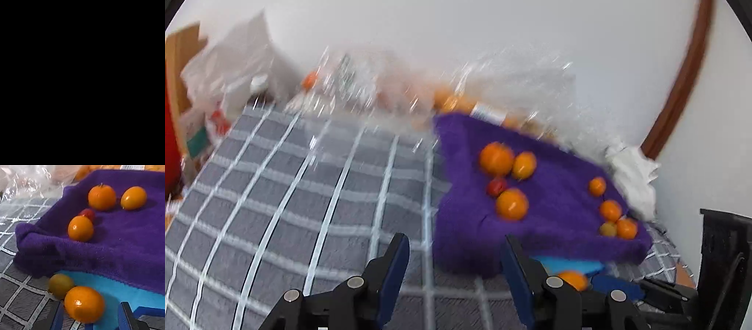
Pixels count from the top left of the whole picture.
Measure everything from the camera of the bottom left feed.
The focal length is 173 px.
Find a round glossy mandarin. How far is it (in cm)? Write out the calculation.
Position in the image: (84, 304)
Edge pixels: (65, 295), (103, 314)
Apparent span = √((103 − 65)² + (314 − 295)²) = 42 px
Real span ≈ 3.5 cm
Distance from the camera = focal length × real span / apparent span = 173 × 3.5 / 42 = 14.4 cm
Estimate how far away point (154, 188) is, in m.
0.261
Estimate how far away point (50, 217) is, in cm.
22.1
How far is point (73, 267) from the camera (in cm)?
18.3
